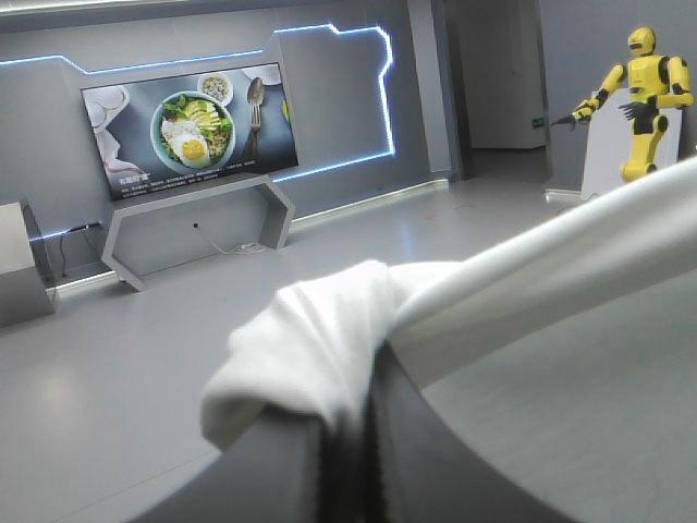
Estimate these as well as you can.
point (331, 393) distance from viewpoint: 4 inches
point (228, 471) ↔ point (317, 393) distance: 1 inch
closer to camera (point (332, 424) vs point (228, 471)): point (228, 471)
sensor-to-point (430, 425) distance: 3 inches
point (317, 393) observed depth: 4 inches
